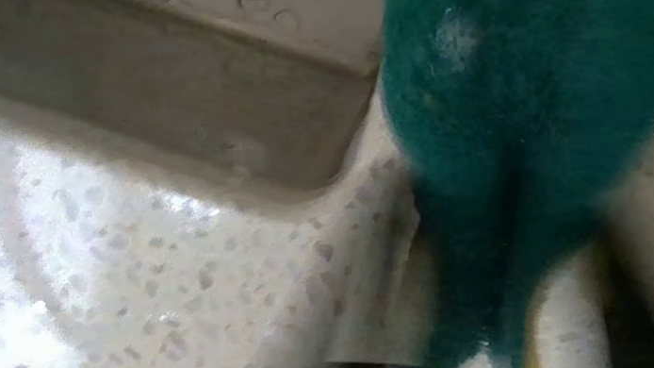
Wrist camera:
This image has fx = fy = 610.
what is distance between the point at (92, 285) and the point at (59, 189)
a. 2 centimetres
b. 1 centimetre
a. 2 centimetres
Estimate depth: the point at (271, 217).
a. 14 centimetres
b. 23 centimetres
a. 14 centimetres
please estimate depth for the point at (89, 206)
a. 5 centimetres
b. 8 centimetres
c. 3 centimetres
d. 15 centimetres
d. 15 centimetres
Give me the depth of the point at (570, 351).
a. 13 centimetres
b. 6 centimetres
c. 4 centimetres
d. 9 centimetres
a. 13 centimetres
